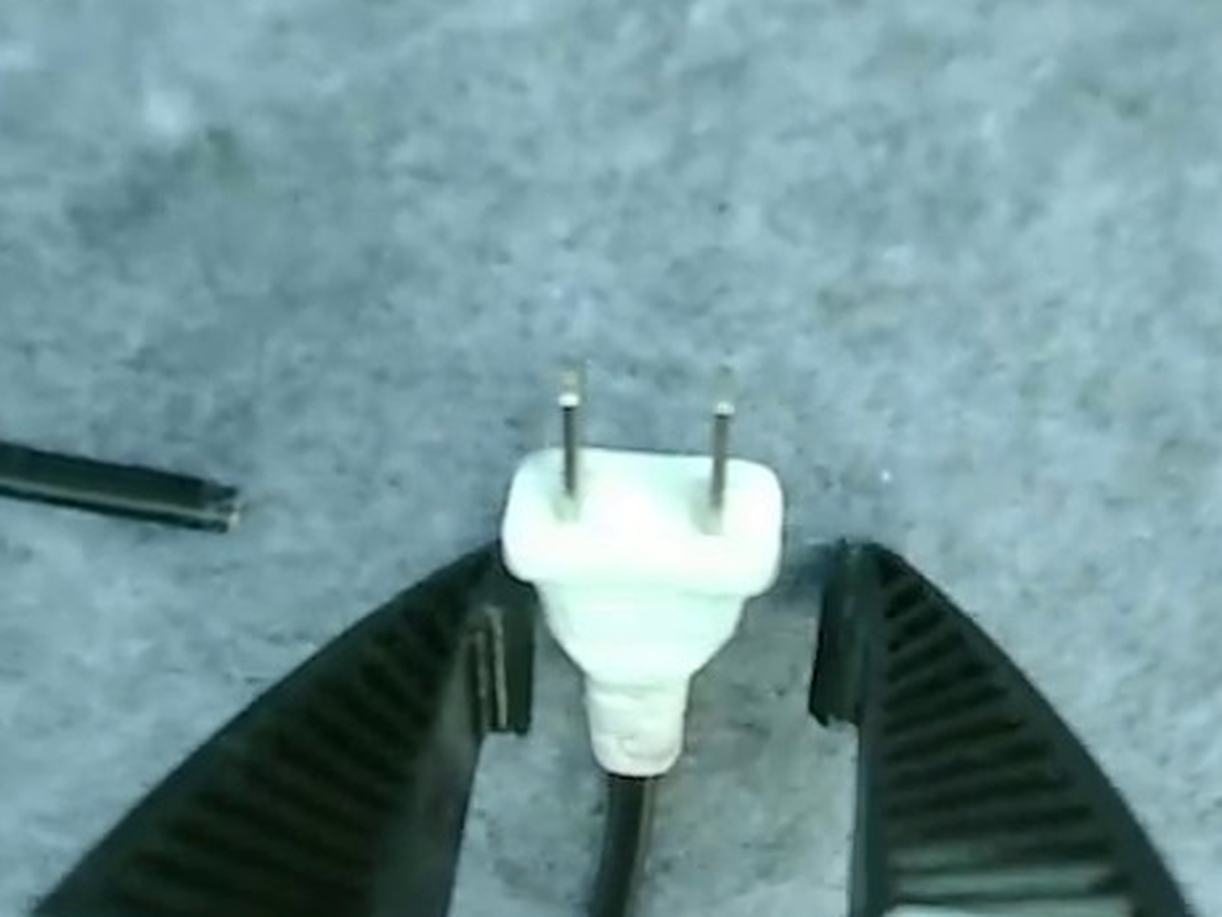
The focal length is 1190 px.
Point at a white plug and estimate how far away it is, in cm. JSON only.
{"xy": [642, 531], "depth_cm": 10.9}
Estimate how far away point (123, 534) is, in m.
0.115
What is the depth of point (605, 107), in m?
0.094
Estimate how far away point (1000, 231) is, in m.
0.100
